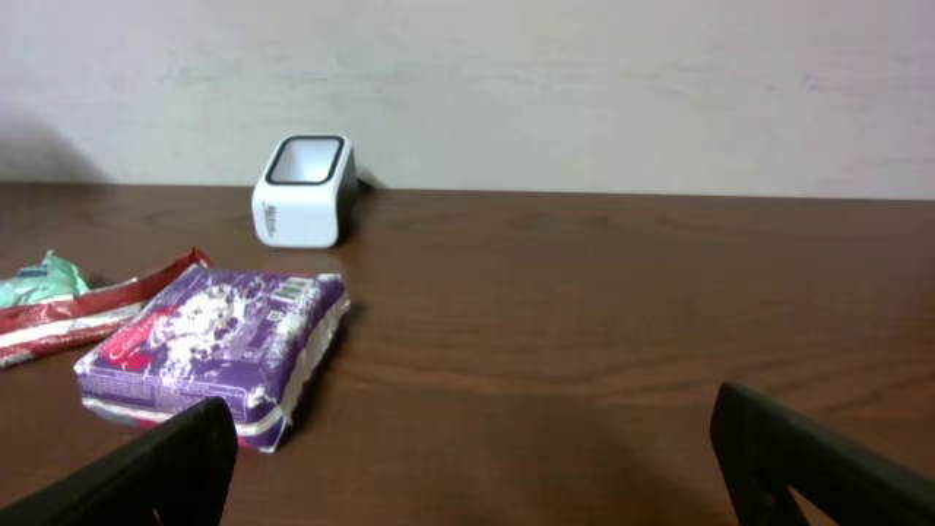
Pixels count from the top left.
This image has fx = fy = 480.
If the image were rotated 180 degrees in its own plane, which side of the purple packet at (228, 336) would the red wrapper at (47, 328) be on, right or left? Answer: right
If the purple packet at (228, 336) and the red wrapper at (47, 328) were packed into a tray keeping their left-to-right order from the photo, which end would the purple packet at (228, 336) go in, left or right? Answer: right
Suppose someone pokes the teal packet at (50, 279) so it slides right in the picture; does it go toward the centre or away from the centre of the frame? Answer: toward the centre
